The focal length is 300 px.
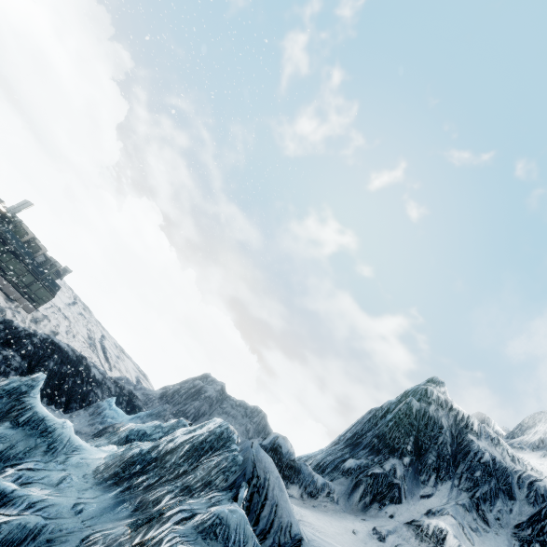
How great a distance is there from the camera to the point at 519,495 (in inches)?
669

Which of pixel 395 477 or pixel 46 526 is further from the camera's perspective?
pixel 395 477

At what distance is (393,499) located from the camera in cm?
1532

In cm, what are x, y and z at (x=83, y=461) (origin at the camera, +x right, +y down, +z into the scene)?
(-318, 313, 500)

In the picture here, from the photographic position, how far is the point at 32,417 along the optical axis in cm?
506

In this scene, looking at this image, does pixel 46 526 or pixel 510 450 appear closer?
pixel 46 526

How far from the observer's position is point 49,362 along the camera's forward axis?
61.2 ft

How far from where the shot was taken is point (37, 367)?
1782cm

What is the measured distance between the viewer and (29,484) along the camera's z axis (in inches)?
167

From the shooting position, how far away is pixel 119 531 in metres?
3.84

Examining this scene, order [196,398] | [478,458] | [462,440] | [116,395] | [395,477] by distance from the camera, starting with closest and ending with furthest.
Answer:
[395,477] < [478,458] < [462,440] < [116,395] < [196,398]

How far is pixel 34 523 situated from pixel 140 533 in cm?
126

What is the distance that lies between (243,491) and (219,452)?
37.4 inches

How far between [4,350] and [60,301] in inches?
1262

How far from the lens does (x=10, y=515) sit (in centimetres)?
361

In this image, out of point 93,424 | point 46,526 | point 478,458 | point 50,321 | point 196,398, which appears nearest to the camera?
point 46,526

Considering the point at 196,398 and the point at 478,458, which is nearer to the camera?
the point at 478,458

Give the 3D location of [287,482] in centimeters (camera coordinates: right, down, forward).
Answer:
(65, 1008, 1473)

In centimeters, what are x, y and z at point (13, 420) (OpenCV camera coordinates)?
(-431, 243, 493)

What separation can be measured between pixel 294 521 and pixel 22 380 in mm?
5375

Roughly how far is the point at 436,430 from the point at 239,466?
63.9 feet

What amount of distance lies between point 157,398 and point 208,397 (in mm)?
6025

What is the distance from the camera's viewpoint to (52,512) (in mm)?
3918
